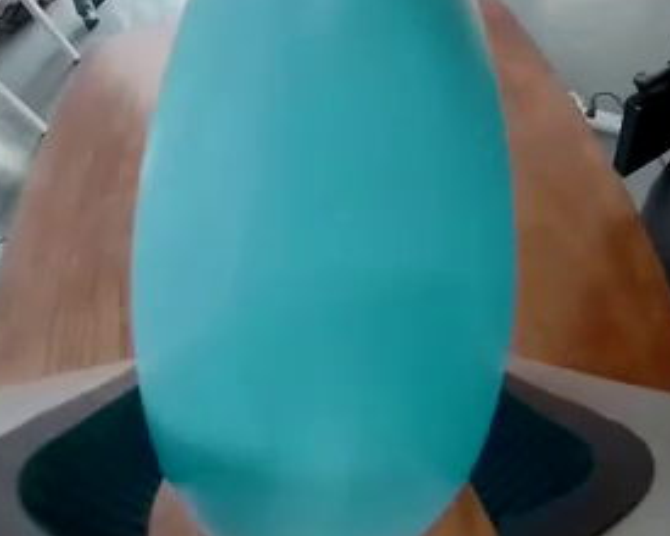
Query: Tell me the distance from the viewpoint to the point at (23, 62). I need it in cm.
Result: 220.4 centimeters
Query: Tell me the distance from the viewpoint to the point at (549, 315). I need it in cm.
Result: 22.0 centimeters
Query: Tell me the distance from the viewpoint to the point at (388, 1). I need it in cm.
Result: 4.5 centimeters
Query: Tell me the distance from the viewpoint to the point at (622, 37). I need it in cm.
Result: 114.1 centimeters
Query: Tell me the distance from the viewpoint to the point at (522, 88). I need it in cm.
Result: 27.1 centimeters
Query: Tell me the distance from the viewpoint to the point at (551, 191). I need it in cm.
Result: 24.1 centimeters
